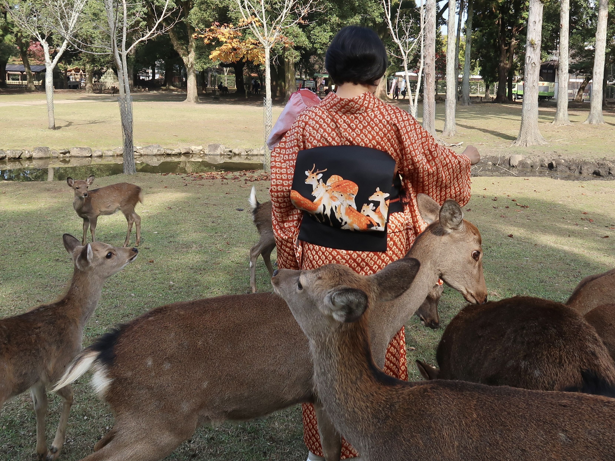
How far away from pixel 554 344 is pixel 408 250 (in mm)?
790

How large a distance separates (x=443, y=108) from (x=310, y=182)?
31.6m

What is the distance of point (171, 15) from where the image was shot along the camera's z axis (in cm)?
3202

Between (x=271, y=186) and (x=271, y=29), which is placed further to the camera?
(x=271, y=29)

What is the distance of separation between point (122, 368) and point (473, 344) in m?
1.73

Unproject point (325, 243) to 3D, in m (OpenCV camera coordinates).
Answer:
(0.09, 0.06, 2.60)

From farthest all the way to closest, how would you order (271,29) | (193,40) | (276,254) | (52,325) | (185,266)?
1. (193,40)
2. (271,29)
3. (276,254)
4. (185,266)
5. (52,325)

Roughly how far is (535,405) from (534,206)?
336 inches

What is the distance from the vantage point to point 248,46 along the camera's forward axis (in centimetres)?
2498

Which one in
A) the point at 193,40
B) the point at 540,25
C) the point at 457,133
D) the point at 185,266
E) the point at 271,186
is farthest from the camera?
the point at 193,40

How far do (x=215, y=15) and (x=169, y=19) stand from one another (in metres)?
6.05

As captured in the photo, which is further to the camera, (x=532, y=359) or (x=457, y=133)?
(x=457, y=133)

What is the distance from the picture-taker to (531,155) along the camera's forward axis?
51.4ft

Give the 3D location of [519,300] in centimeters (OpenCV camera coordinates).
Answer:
(111, 37, 288)

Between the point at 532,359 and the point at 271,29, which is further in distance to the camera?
the point at 271,29

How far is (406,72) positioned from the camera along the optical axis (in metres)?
15.9

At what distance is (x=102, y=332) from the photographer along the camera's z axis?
14.4 ft

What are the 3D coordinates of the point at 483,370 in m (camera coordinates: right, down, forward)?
(0.87, 0.69, 2.71)

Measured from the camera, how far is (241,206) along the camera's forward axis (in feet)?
30.6

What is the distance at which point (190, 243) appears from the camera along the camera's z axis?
23.1 ft

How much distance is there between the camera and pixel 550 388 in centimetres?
239

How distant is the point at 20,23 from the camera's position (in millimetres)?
19573

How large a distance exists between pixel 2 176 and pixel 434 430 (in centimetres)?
1430
